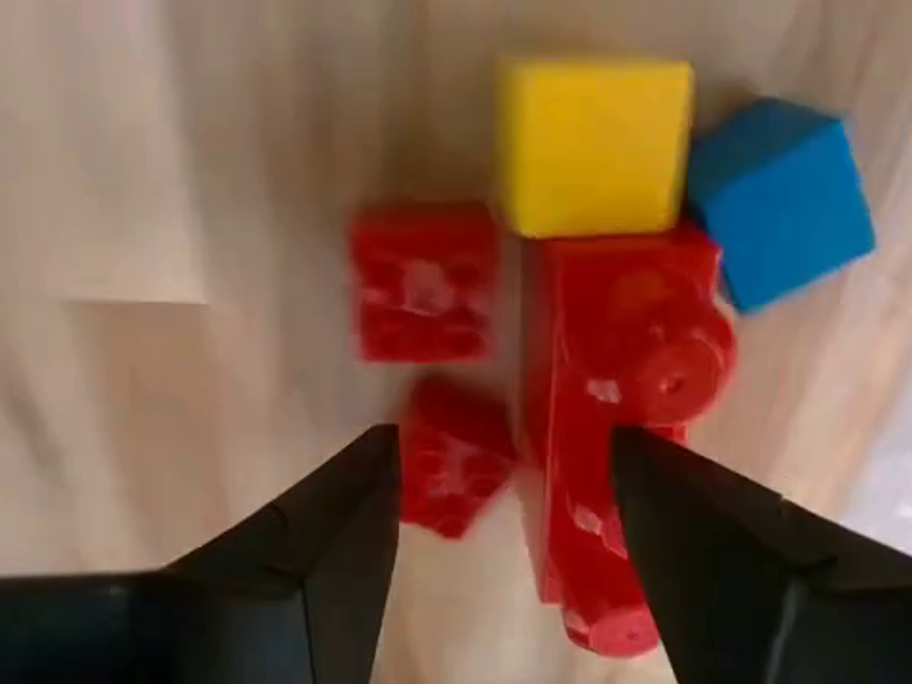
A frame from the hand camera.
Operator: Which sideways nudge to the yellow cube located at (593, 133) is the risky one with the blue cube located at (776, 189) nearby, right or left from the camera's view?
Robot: right
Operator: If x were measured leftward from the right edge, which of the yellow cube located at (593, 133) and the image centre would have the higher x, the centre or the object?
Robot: the centre
